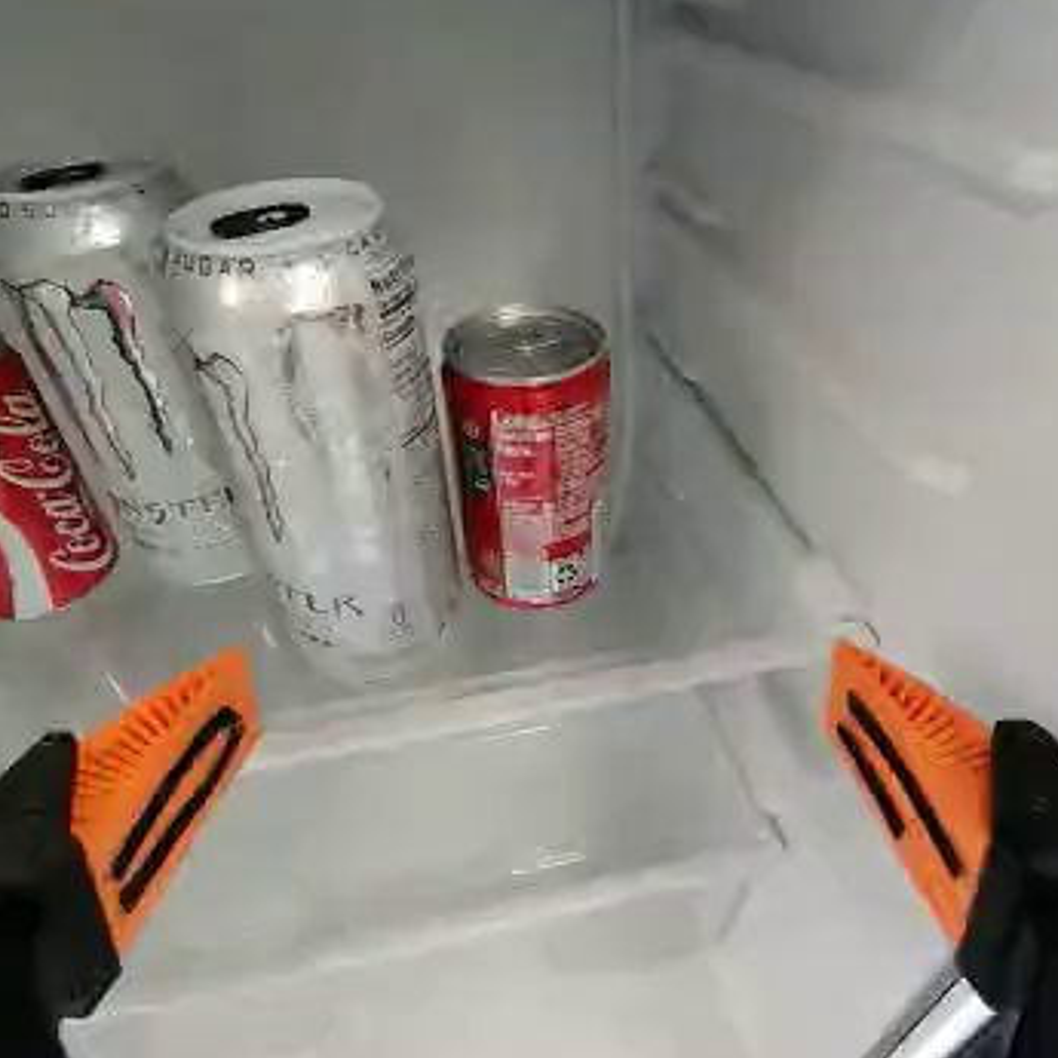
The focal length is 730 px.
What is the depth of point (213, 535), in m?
0.281
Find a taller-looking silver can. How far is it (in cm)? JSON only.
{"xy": [72, 228], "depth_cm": 21.2}
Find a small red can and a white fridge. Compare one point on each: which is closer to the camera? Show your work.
Small red can: at (522, 366), depth ≈ 23.3 cm
White fridge: at (985, 121), depth ≈ 18.4 cm
Comparison: 18.4 < 23.3
Answer: white fridge
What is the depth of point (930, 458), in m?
0.229
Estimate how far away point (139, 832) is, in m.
0.131
